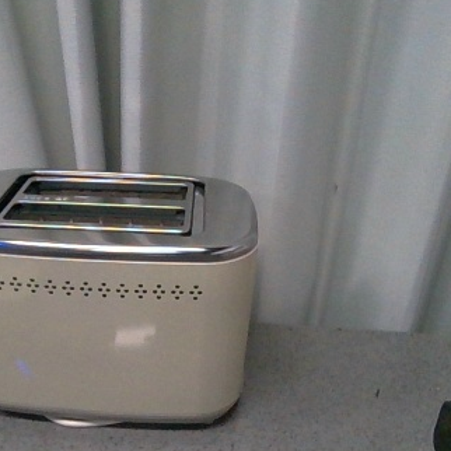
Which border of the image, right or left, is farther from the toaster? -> right
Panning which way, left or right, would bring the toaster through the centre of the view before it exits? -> left
